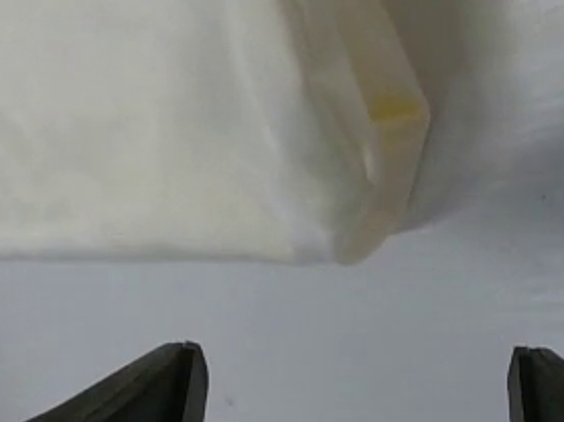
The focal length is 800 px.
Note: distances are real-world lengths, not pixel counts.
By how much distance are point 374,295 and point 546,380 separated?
0.085 m

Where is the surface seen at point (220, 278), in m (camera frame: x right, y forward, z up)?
(-0.018, 0.248, -0.021)

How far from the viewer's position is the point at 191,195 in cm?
22.5

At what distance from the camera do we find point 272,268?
228mm

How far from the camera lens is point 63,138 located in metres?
0.258

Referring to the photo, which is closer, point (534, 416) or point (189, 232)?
point (534, 416)

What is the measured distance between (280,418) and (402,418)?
0.179 ft

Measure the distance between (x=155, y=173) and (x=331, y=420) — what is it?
9.2 centimetres

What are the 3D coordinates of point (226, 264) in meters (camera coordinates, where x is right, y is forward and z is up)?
(-0.016, 0.242, -0.016)

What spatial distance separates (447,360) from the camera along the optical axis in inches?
7.85

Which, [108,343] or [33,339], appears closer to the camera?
[108,343]

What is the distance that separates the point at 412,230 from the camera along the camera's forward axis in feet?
0.611

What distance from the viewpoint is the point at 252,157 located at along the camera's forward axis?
20.1 centimetres

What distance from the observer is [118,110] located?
23.3 cm

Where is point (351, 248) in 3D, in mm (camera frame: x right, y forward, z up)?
(17, 186, -9)

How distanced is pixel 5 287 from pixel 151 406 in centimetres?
24.0

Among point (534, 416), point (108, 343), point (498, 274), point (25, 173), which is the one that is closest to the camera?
point (534, 416)

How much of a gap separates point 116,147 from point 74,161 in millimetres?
26

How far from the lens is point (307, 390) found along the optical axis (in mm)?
246

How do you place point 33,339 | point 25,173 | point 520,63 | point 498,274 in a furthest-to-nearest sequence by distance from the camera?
1. point 33,339
2. point 25,173
3. point 498,274
4. point 520,63

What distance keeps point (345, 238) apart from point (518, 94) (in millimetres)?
52

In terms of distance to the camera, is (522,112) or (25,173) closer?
(522,112)

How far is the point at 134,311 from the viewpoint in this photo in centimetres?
28.9
